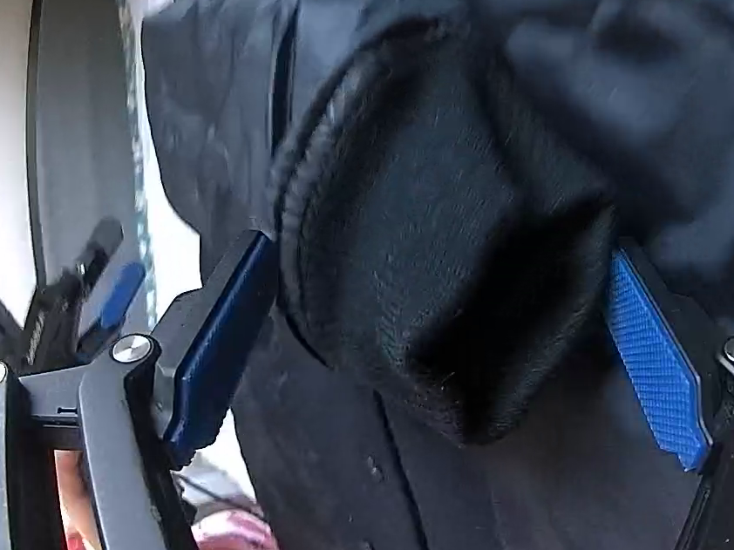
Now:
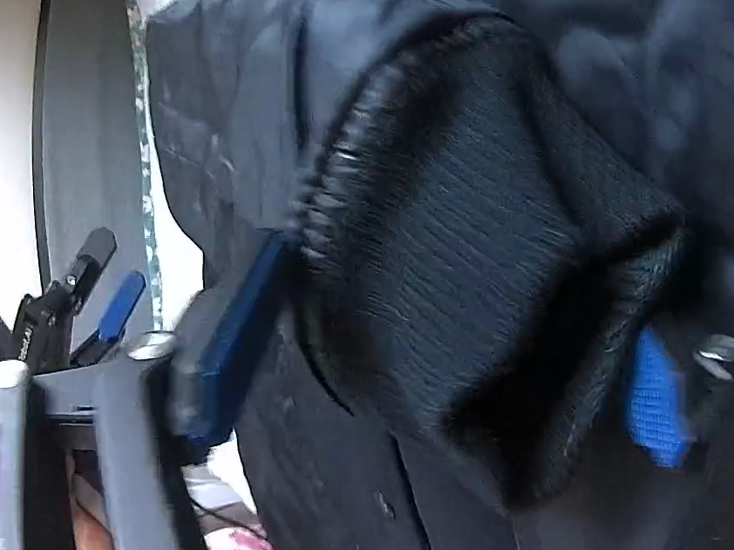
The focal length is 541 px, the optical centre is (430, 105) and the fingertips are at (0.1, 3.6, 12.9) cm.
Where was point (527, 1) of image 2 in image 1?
[486, 2]
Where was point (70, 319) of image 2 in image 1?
[79, 305]
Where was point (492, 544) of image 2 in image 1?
[471, 498]
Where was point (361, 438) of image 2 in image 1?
[350, 403]
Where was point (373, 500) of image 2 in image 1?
[363, 465]
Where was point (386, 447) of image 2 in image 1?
[373, 408]
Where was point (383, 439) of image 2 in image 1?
[371, 401]
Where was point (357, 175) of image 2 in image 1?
[334, 153]
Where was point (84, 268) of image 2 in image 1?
[93, 257]
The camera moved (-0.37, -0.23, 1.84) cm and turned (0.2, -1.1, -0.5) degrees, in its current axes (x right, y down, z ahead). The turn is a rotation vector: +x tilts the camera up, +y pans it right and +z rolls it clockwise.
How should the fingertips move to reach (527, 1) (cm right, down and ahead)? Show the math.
In image 1: (486, 2)
Lens distortion: small
With the camera's turn undone = (486, 2) rotated by (-0.2, 1.1, 0.5) degrees = (497, 4)
Disparity in x = 497 - 527 = -30 px
Pixels from centre = 497 - 430 = 67 px
Depth = (focal length · move right - pixels from centre · move ahead) / disparity = (541 · (-0.37) - 67 · 1.84) / (-30) = (-200.17 - 123.28) / (-30) = -323.45 / (-30) = 10.8 cm
Right of the camera = (x - centre x) · depth / focal length = (527 - 430) · 10.8 / 541 = 1.9 cm
Down from the camera = (y - centre y) · depth / focal length = (1 - 105) · 10.8 / 541 = -2.1 cm
From the fingertips = (right, down, depth) - fingertips = (1.9, -2.1, 10.8) - (0.1, 3.6, 12.9) = (1.8, -5.7, -2.1) cm
Between the fingers? no
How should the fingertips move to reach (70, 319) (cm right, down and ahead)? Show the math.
In image 1: (79, 305)
Lens distortion: too large to triangulate
Estimated depth ≈ 22.4 cm
Right of the camera ≈ -19.1 cm
Down from the camera ≈ 11.4 cm
From the fingertips = (right, down, depth) - fingertips = (-19.1, 11.4, 22.4) - (0.1, 3.6, 12.9) = (-19.2, 7.8, 9.5) cm
Between the fingers? no
